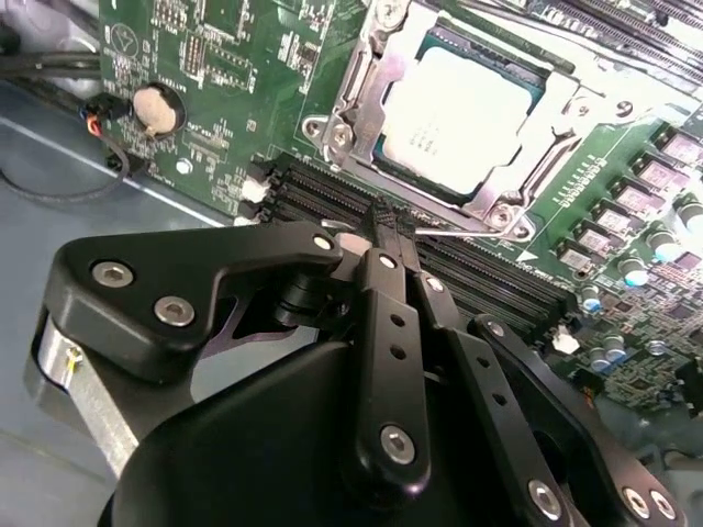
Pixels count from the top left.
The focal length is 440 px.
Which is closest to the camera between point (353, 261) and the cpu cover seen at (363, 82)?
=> Point (353, 261).
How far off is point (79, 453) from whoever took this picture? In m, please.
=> 0.129 meters.
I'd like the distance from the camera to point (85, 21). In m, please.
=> 0.190 meters.
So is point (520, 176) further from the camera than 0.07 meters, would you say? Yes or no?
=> Yes.
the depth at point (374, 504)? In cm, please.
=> 5.9 centimeters.
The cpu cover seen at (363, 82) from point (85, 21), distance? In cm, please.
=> 13.4 centimeters.
